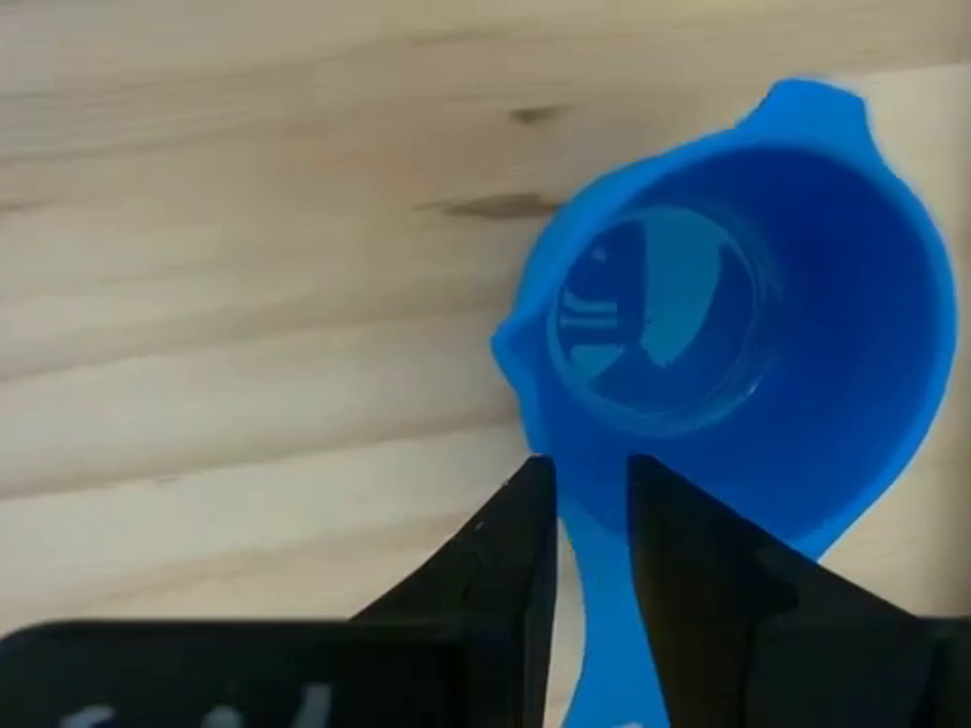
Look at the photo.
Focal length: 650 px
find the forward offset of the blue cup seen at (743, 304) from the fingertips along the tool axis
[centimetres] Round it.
6 centimetres.
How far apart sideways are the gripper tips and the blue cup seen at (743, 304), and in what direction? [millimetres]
43 millimetres to the right.
